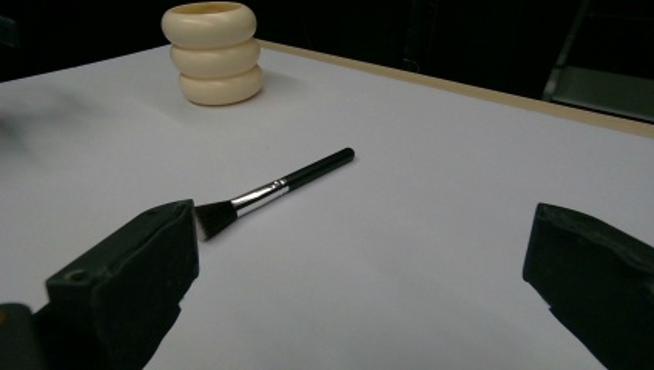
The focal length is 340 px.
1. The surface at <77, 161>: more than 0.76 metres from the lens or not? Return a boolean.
false
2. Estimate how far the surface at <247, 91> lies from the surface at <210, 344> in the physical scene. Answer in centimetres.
It's about 30.8 centimetres.
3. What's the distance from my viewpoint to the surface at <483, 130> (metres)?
Looks like 0.339 metres.
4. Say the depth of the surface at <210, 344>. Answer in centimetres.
Its depth is about 16.5 centimetres.
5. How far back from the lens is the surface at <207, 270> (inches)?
I'd estimate 8.0 inches.
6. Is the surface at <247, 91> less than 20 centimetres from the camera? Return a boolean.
false
